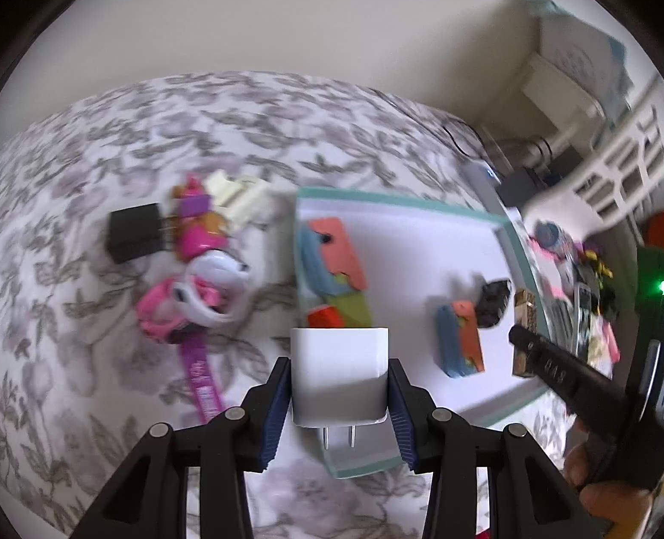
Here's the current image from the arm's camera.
**Camera distance of the surface at (401, 262)?**
about 0.248 m

**Depth to the surface at (433, 86), please.**
about 0.446 m

**How far do you reckon the surface at (401, 262) is from the surface at (260, 455)?**
about 0.217 m

**Looking at this photo, would you say the surface at (391, 345) is nearer to the camera than the surface at (260, 455)? Yes or no?**
no

**Estimate how far the surface at (119, 220) lies from the surface at (268, 213) in the physical scene.**
about 0.139 m

**The surface at (119, 220): less than 0.31 m from camera? Yes or no?**
yes

**From this vantage point, how far off is the surface at (268, 213)?**
about 0.237 m

